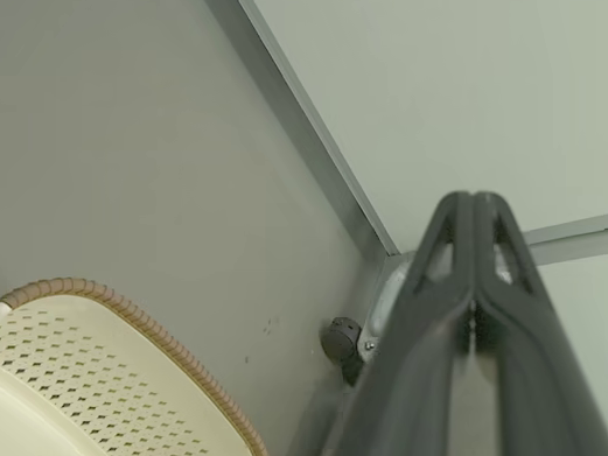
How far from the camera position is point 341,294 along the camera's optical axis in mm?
961

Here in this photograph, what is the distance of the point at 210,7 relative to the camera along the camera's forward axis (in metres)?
0.836

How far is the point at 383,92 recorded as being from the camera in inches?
31.44

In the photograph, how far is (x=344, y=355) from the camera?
89.4cm

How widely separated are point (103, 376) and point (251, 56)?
0.530 m

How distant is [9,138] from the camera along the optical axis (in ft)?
1.919

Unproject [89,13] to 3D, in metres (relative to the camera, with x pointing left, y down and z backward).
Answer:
(0.228, -0.234, -0.674)

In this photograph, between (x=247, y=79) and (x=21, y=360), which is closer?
(x=21, y=360)

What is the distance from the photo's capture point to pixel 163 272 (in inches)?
27.28

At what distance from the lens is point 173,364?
496 millimetres

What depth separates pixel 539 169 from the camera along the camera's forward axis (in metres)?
0.788

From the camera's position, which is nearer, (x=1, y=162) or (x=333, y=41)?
(x=1, y=162)

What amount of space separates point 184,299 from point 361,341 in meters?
0.289

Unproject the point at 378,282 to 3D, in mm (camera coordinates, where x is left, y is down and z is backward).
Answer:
(-126, 92, -971)

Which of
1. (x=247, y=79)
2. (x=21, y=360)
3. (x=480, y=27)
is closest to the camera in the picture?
(x=21, y=360)

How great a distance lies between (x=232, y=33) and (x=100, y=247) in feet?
1.270

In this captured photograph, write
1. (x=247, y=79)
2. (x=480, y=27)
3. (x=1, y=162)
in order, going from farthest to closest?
(x=247, y=79), (x=480, y=27), (x=1, y=162)

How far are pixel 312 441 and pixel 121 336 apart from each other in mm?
443

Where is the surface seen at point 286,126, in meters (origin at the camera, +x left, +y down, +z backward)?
(0.025, -0.161, -0.930)

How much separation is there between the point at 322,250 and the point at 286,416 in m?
0.261

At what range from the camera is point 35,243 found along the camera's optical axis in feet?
1.935

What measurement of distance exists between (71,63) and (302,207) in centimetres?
38.5

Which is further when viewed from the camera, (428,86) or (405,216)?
(405,216)
